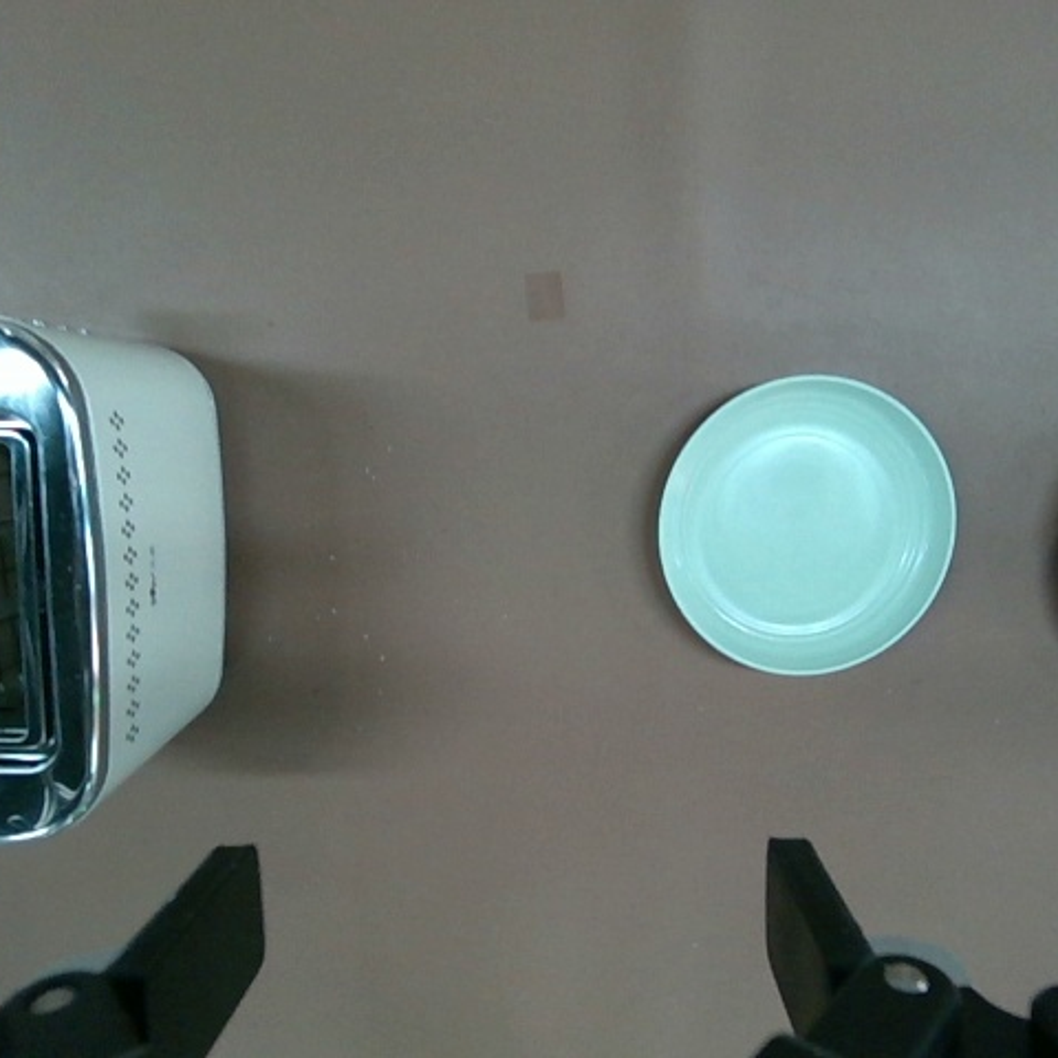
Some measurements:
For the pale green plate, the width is twenty centimetres.
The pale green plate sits fifty-eight centimetres from the camera.
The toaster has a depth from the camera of thirty-eight centimetres.
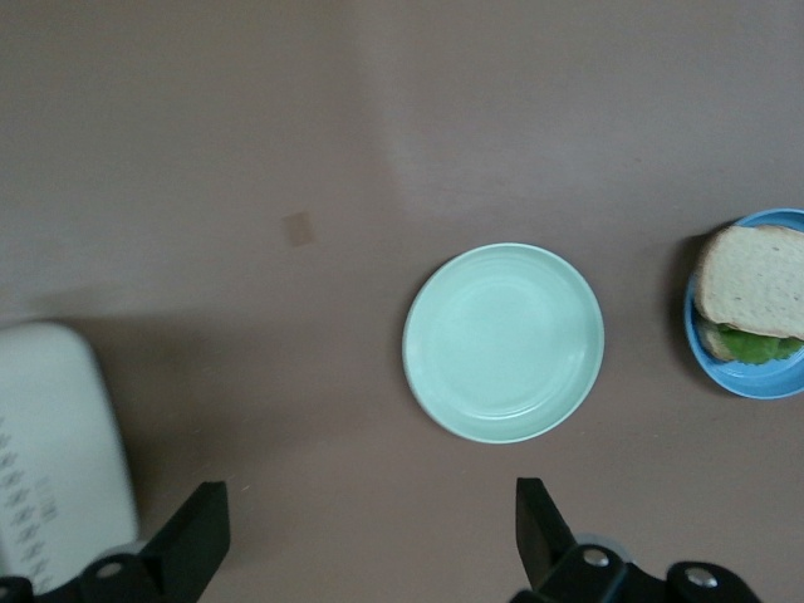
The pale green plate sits forty-nine centimetres from the camera.
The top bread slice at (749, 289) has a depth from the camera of forty-six centimetres.
